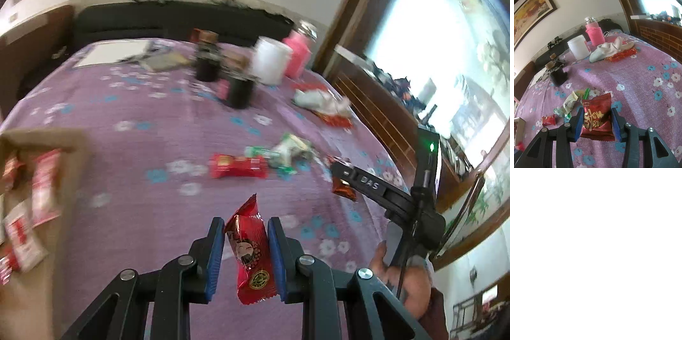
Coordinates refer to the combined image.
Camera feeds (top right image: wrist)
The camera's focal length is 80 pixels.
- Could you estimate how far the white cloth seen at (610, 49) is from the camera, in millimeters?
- 233 millimeters.
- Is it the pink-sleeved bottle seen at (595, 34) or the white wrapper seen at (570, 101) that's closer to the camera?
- The white wrapper.
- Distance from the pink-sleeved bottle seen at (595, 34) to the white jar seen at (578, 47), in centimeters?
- 12.6 centimeters.
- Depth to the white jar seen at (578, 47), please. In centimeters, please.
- 31.3 centimeters.
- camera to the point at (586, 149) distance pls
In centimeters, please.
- 10.1 centimeters.
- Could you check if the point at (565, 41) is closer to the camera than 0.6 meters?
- No.
